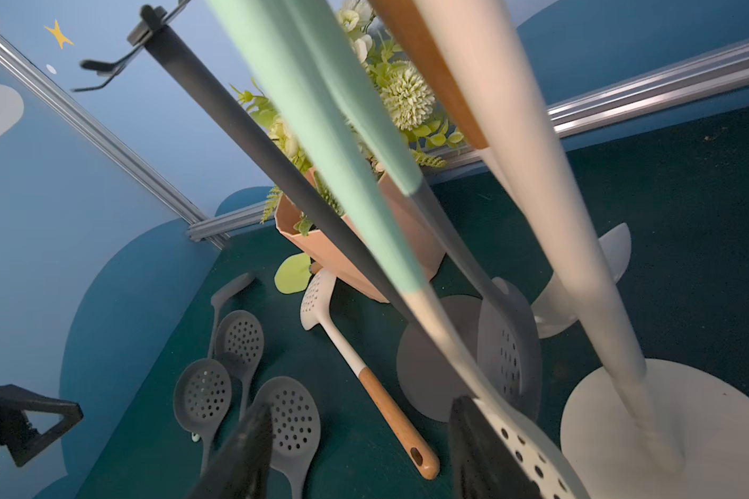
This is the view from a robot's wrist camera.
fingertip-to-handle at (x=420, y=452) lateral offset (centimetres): 6.8 right
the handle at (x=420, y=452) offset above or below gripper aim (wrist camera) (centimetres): 25.9 down
